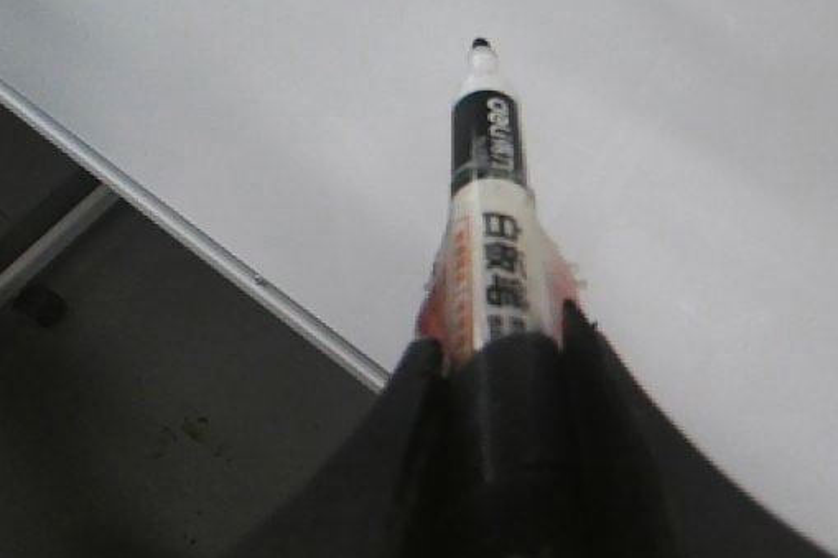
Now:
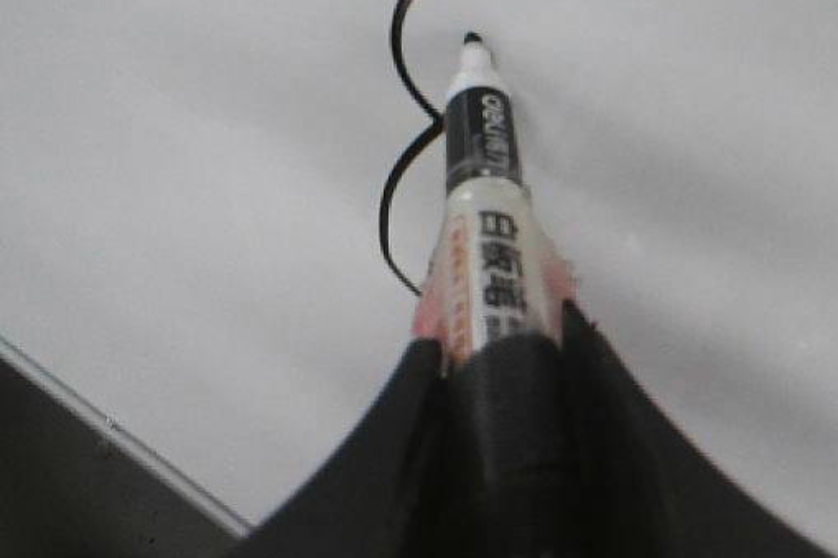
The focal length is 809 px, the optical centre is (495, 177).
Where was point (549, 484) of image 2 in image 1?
on the gripper
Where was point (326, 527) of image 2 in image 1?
on the gripper
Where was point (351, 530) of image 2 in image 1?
on the gripper
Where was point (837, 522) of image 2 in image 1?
out of view
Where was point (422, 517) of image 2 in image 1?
on the gripper
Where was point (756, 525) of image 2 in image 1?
on the gripper
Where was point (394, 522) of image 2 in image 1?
on the gripper
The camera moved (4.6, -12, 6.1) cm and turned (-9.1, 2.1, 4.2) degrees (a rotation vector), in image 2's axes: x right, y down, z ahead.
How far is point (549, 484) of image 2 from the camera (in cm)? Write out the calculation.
In image 1: it moves with the camera, so can't triangulate
Depth ≈ 7.6 cm
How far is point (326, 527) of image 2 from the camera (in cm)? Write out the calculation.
In image 1: it moves with the camera, so can't triangulate
Depth ≈ 7.0 cm
